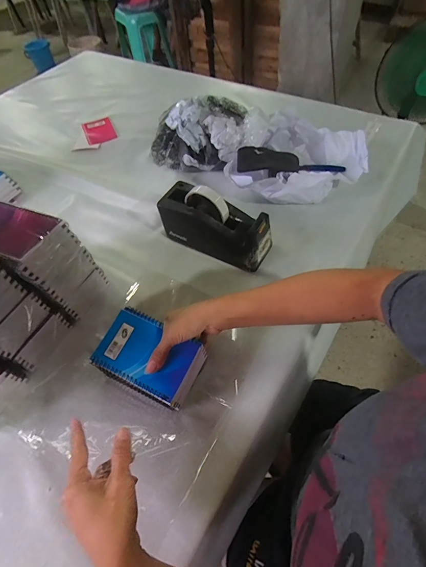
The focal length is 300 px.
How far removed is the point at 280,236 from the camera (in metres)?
0.59

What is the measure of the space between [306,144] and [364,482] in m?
0.66

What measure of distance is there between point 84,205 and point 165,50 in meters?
2.05

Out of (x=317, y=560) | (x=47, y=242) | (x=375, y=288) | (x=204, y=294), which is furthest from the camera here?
(x=204, y=294)

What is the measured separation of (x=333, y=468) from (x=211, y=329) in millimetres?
207

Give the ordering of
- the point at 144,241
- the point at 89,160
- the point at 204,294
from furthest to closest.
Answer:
the point at 89,160 > the point at 144,241 > the point at 204,294

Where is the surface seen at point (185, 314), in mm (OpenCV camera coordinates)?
(-36, 41, 399)

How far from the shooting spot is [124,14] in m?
1.86

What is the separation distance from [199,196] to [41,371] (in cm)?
37.9

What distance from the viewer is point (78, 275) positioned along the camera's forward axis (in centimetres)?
48.8

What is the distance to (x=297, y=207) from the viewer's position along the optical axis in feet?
2.01

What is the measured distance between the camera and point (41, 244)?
40.5 cm

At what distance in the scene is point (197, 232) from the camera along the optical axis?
53.6 centimetres

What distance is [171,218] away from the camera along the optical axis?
545 millimetres

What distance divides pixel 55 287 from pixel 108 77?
0.92 metres

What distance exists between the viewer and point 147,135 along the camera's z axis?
2.580 ft

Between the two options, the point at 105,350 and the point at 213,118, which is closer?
the point at 105,350

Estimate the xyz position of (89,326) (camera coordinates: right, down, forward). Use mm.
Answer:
(-210, 73, 516)

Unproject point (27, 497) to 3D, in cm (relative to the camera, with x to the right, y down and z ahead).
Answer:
(-23.4, 27.1, 38.4)

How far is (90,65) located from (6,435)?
1.17 metres

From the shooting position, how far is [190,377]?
1.425 ft

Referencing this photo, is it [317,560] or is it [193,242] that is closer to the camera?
[317,560]

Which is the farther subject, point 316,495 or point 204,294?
point 204,294
